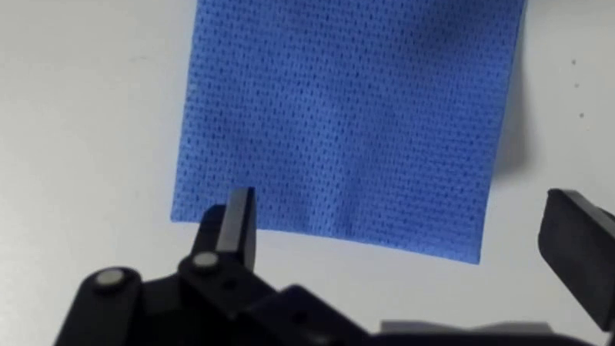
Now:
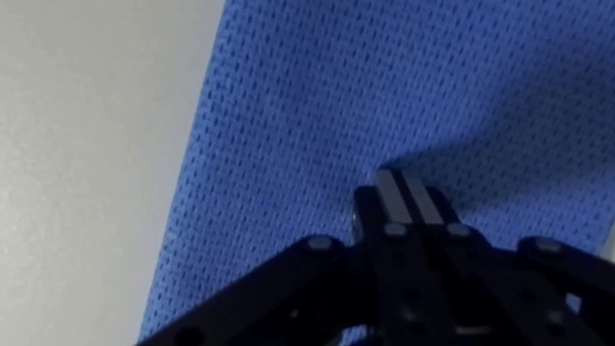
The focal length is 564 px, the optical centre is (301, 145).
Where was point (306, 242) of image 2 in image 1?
on the gripper
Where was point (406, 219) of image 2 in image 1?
on the gripper
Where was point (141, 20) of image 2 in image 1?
out of view
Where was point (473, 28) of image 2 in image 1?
out of view
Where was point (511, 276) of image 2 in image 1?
on the gripper
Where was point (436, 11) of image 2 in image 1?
out of view
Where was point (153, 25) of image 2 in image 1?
out of view
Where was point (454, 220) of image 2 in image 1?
on the gripper
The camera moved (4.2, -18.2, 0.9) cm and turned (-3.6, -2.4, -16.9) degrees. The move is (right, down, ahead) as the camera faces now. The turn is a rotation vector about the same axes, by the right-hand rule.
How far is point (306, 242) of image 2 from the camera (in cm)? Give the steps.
In image 1: it moves with the camera, so can't triangulate
Depth by eye: about 12.2 cm
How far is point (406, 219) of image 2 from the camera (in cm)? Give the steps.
In image 1: it moves with the camera, so can't triangulate
Depth by eye: about 13.9 cm
